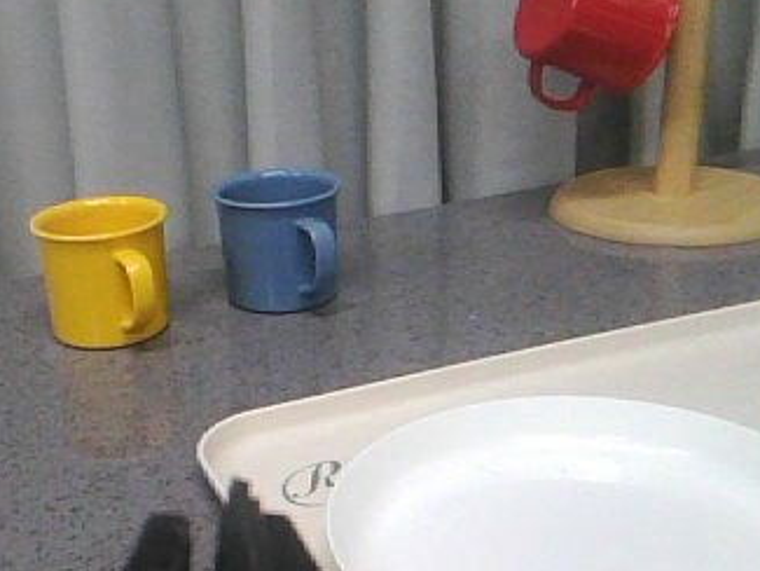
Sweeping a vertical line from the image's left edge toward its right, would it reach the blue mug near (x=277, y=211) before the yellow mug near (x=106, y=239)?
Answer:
no
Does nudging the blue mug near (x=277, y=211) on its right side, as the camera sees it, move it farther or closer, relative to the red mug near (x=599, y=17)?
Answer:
farther
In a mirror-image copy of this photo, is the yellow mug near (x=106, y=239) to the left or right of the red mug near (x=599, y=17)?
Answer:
right
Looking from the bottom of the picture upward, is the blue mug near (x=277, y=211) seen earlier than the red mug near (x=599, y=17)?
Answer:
yes
